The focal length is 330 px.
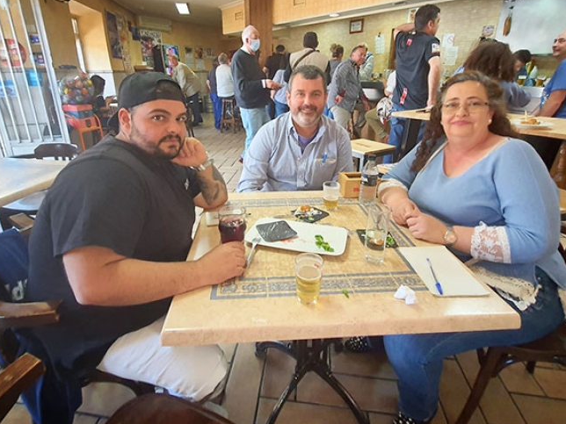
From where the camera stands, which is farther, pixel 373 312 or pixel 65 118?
pixel 65 118

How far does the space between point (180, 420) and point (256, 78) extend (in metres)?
3.81

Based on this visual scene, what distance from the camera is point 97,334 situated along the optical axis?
1000 millimetres

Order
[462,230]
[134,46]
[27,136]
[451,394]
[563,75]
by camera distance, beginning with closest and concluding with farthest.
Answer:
[462,230] → [451,394] → [563,75] → [27,136] → [134,46]

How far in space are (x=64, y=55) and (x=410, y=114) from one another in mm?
5026

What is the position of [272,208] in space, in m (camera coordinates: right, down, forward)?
(-0.05, -0.02, 1.41)

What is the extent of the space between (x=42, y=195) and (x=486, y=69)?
3413mm

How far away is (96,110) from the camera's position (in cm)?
506

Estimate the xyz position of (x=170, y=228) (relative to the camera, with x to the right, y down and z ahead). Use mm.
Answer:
(-392, 57, 1121)

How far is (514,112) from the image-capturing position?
10.4 ft

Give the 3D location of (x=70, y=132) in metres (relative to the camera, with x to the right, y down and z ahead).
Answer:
(-2.97, -1.12, 4.43)

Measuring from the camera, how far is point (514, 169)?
113cm

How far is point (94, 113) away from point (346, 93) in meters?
3.79

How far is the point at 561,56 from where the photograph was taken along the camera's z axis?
2748 millimetres

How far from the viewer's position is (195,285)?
91 cm

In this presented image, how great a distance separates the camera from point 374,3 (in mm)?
5136

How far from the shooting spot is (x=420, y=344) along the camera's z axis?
115 cm

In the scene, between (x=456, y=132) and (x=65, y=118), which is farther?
(x=65, y=118)

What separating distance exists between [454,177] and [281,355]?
1193mm

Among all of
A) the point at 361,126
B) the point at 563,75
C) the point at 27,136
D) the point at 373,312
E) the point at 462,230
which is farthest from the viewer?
the point at 361,126

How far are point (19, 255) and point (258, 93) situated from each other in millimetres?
3316

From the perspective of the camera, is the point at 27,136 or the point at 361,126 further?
the point at 361,126

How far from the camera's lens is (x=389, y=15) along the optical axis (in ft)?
18.4
